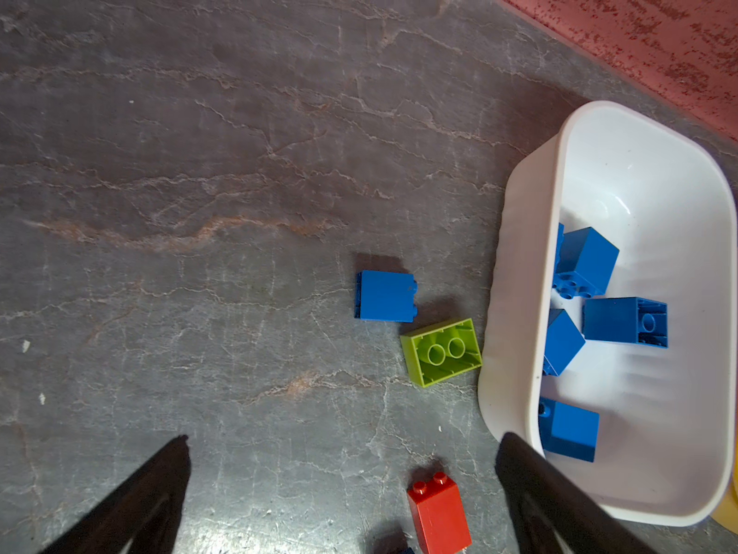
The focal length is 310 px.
Moving a pointer rightward across the image, is the blue brick at (x=619, y=320) reached after the green brick at (x=441, y=349)?
Answer: yes
If the aim is to nudge the blue brick at (x=619, y=320) so it ends up further from the green brick at (x=441, y=349), should the gripper contact the blue brick at (x=619, y=320) on its right or left side from the camera's perspective?
Answer: left
